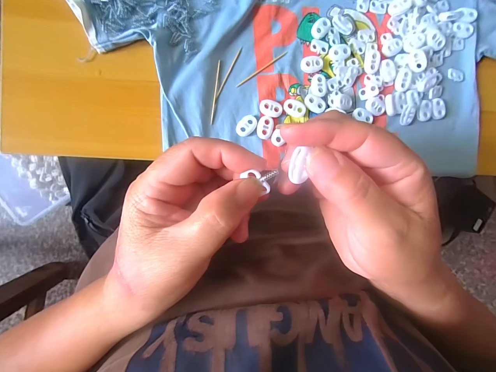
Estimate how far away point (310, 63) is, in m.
0.244
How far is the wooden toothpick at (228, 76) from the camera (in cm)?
23.6
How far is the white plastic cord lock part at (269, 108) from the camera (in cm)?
24.2
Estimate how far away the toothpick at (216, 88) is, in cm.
23.5
